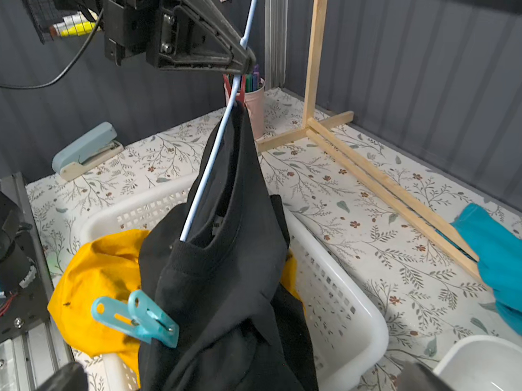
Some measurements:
If a person nudged the light blue-teal plastic clothespin into line with the gripper, toward which side of the image would they nudge it? right
What lateral direction should the gripper take to retreat from the white basket at (347, 325)? left
Depth from the camera, the light blue-teal plastic clothespin as reference: is the white basket at (347, 325) farther or closer? farther
